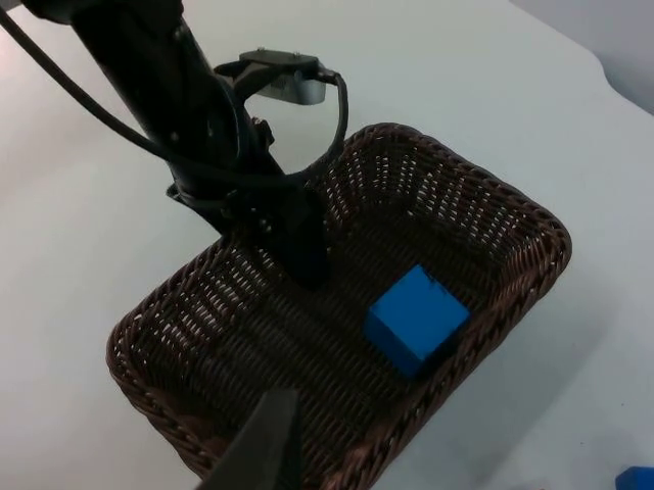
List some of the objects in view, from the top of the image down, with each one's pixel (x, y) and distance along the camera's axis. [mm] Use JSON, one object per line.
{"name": "blue cube", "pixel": [417, 314], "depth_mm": 415}
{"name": "brown wicker basket", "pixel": [196, 357], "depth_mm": 459}

